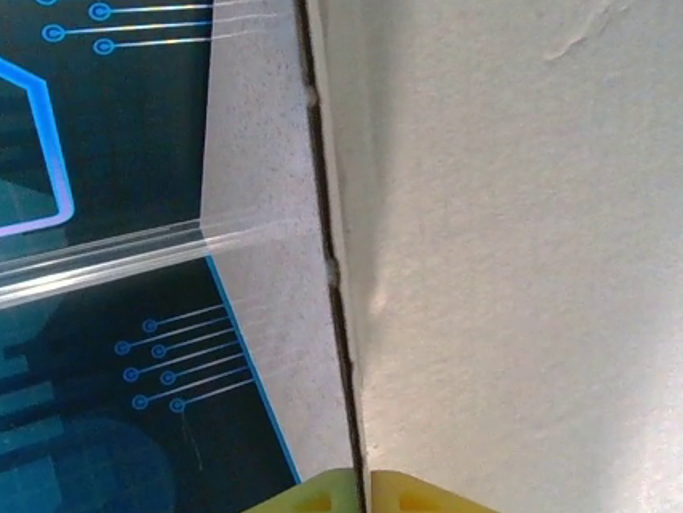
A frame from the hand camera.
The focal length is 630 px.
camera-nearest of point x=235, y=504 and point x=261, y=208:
Point x=261, y=208.
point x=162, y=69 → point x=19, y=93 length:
128 mm.
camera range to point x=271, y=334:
631 mm.
